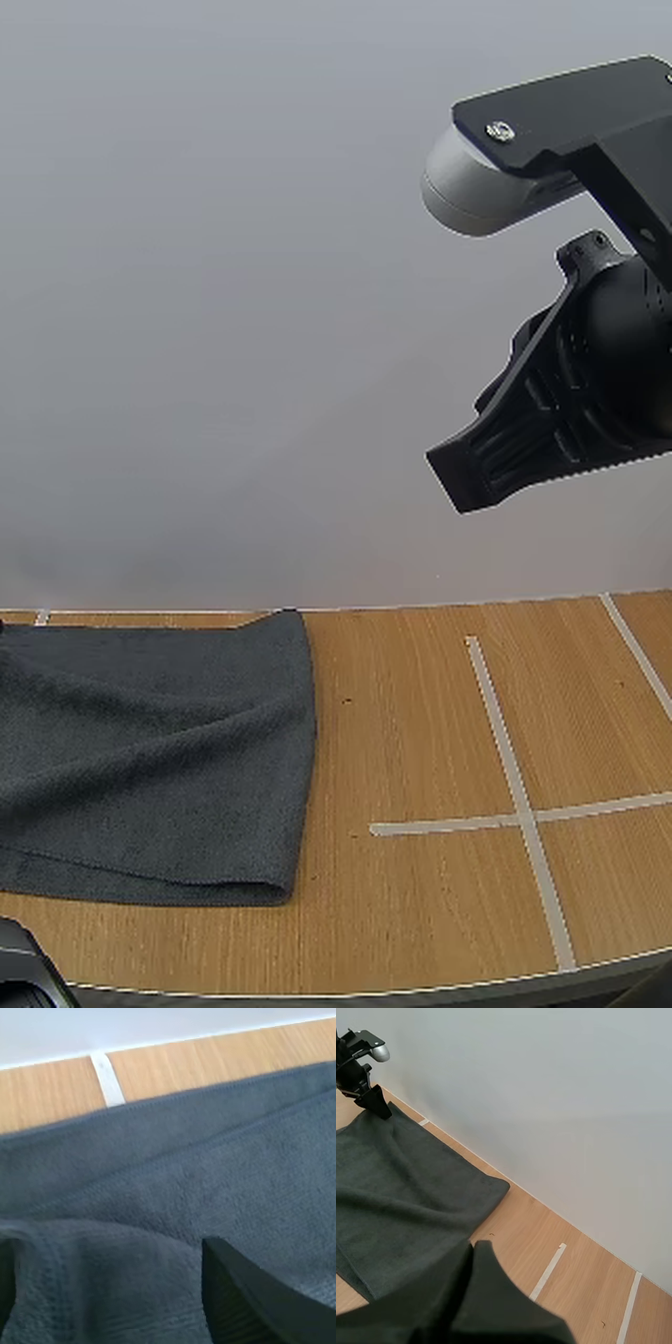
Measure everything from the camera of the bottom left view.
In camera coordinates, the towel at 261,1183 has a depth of 8.0 inches.
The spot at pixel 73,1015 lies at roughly 6.4 inches from the camera.
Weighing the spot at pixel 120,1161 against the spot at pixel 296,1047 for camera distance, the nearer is the spot at pixel 120,1161.
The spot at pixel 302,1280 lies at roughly 7.5 inches from the camera.
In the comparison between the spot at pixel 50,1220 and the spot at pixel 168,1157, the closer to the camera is the spot at pixel 50,1220.
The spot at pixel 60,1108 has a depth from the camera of 7.3 inches.
